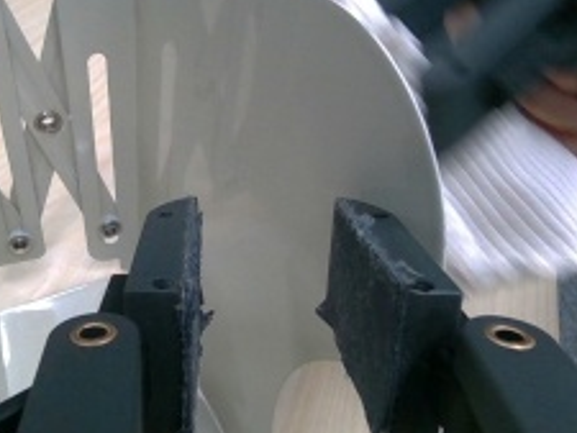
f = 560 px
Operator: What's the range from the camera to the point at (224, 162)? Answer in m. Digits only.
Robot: 0.157
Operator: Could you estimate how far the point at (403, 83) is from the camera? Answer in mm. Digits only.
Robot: 92
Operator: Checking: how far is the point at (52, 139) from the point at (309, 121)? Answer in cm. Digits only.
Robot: 11.7
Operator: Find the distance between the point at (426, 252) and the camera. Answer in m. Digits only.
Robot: 0.094
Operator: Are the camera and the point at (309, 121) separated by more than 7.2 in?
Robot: No.
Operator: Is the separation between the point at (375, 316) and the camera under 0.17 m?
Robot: Yes.
